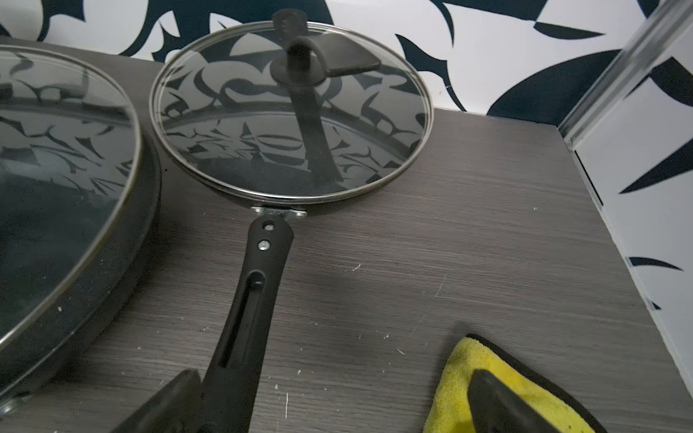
### Please tell me the depth of the point at 104,386 as seen from the camera. Use m.
0.217 m

### Please tell me the depth of the point at 312,277 as seen from the camera. Use m.
0.285 m

### Please tell me the depth of the point at 381,342 as seen from the camera. Use m.
0.255 m

### Please tell me the depth of the point at 139,351 as seen from the camera. Use m.
0.233 m

### Please tell me the depth of the point at 460,358 as seen from the camera. Use m.
0.237 m

